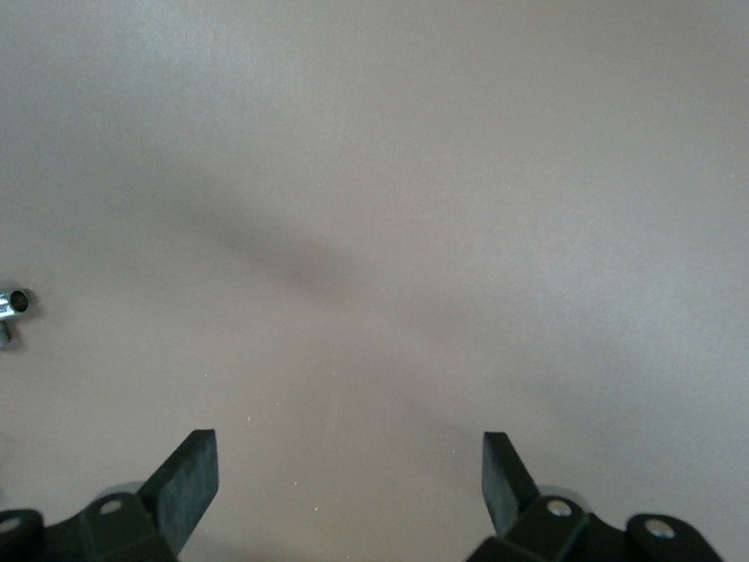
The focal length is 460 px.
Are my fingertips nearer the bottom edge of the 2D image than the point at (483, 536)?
No.
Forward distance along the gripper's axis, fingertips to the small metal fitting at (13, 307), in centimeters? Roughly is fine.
13 centimeters.
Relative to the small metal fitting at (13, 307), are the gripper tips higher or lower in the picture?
Lower.
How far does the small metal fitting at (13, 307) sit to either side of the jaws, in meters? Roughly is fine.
Left 0.22 meters.
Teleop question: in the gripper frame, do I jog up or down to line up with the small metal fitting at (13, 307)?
Up.
